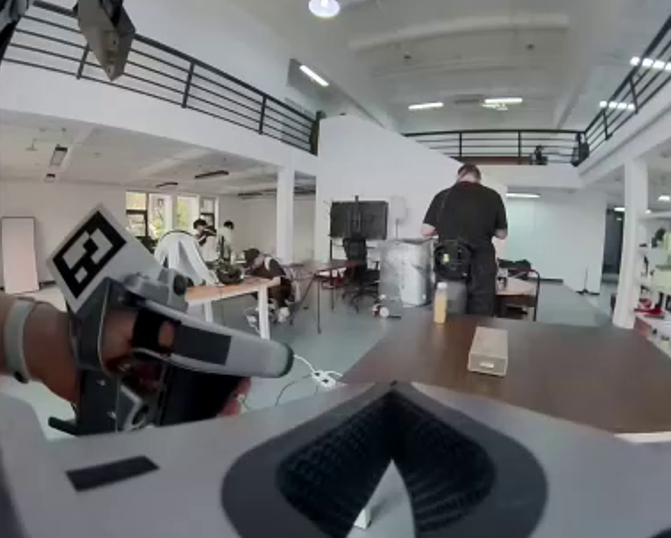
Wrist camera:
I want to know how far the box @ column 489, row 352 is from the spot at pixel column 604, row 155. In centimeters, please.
460
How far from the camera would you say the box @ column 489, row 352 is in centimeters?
73
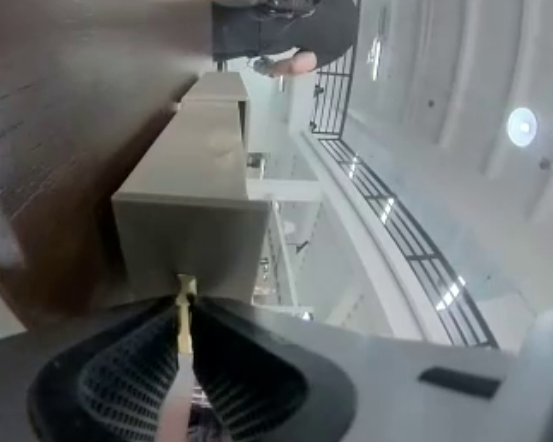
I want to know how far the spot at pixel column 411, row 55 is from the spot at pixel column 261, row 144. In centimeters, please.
467
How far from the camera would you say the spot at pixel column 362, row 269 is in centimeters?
286
